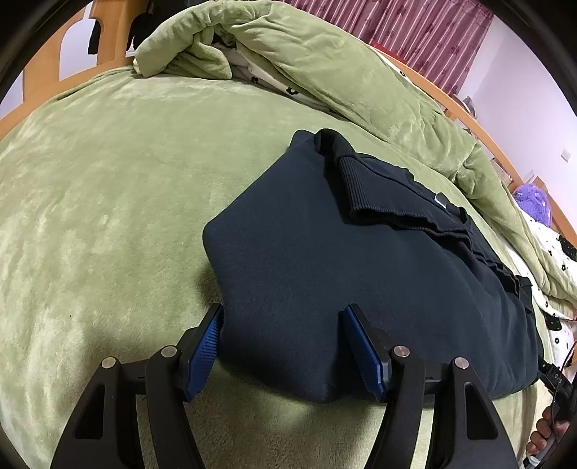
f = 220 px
**Question:** Please report the distance between the lens and the folded dark navy sweatshirt seen at x=325, y=274. A rough figure will do.
**Answer:** 13 centimeters

**Question:** Figure out whether the green plush bed cover seen at x=108, y=202 or the bunched green quilt seen at x=307, y=61 is nearer the camera.
**Answer:** The green plush bed cover

**Question:** Give me the depth of the point at x=400, y=249. A rough figure will do.
**Answer:** 16 centimeters

**Question:** Work out how far the point at x=122, y=143 is from the camera's viewpoint. A rough figure will do.
**Answer:** 17 centimeters

**Question:** distance from camera to the point at x=285, y=382? A rough figure will do.
**Answer:** 9 centimeters

**Question:** Estimate, in the real 3D scene, the distance from the folded dark navy sweatshirt seen at x=325, y=274 to the point at x=162, y=150. A rough figure will do.
**Answer:** 19 centimeters

**Question:** distance camera the point at x=241, y=163
A rough figure will do.
**Answer:** 19 centimeters

**Question:** How far apart are the green plush bed cover seen at x=108, y=202 and the point at x=245, y=243 in real space, point to point? A rough figure will do.
**Answer:** 11 centimeters

